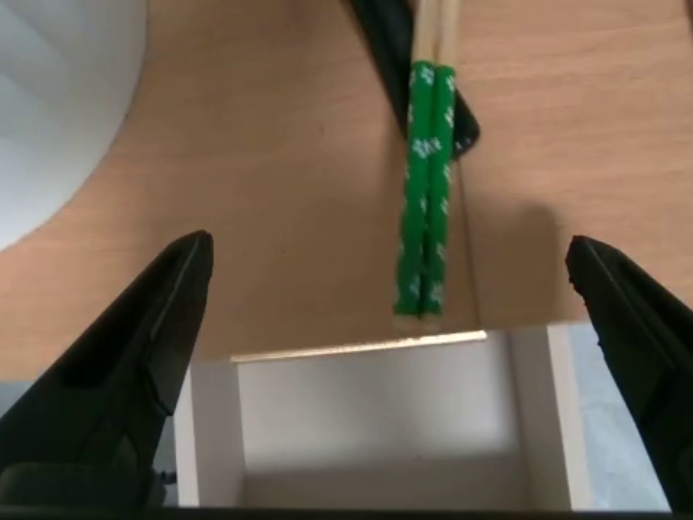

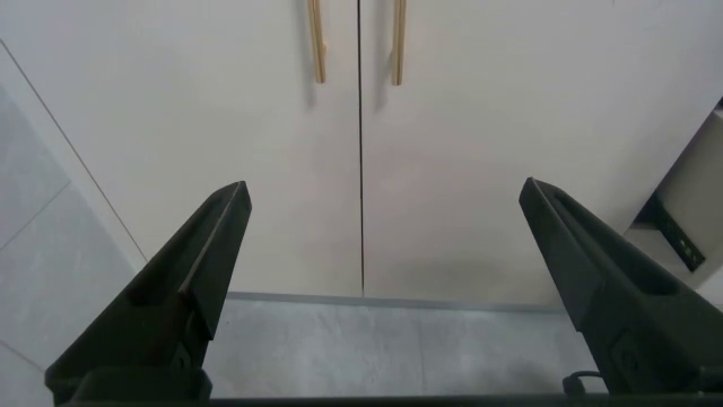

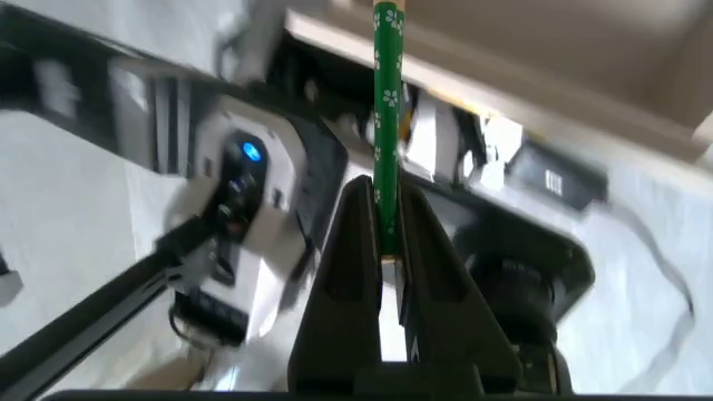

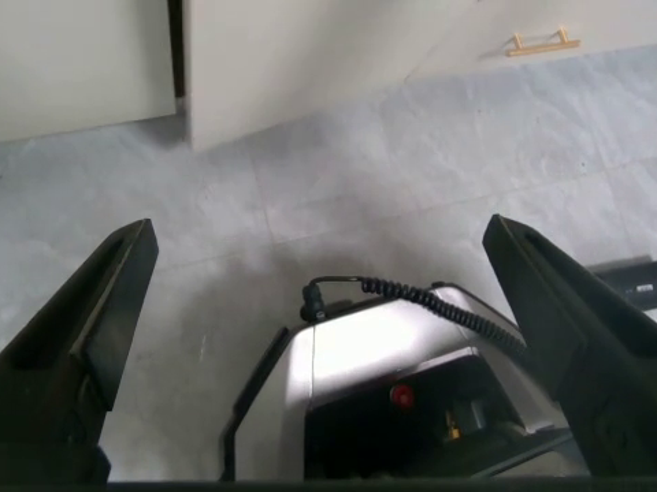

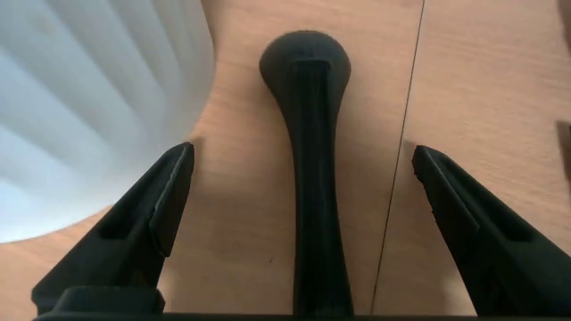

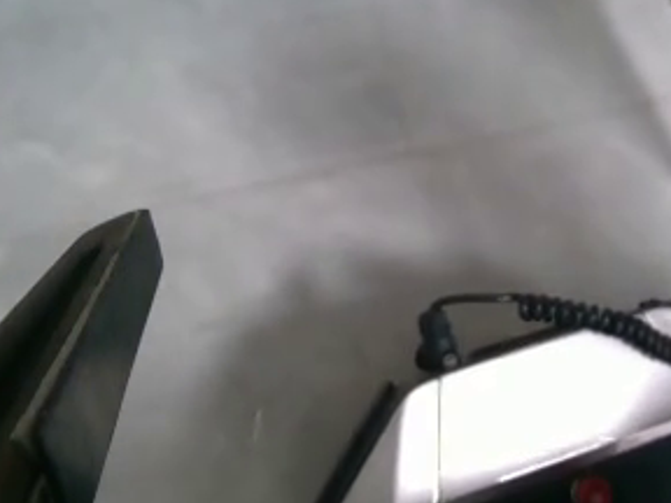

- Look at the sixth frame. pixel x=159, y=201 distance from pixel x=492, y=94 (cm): 37
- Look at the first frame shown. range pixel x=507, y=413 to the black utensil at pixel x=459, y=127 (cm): 40
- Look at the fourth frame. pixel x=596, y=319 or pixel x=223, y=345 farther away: pixel x=223, y=345
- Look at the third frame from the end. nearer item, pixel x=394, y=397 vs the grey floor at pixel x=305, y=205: pixel x=394, y=397
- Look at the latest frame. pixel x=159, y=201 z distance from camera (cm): 76
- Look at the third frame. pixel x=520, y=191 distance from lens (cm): 83
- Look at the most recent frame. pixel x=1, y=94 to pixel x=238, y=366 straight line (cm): 35
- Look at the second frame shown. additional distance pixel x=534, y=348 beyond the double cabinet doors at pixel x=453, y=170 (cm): 25
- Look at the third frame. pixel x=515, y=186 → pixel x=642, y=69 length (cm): 45
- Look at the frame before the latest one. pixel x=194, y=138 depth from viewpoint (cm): 14
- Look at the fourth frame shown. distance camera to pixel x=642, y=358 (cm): 9
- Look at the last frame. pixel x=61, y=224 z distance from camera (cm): 75
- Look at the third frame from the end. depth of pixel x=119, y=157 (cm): 70
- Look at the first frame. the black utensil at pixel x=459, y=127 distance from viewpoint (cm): 14
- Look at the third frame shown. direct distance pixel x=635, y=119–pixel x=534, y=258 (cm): 16
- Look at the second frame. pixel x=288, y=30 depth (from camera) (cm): 36
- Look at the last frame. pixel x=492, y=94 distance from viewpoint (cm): 83
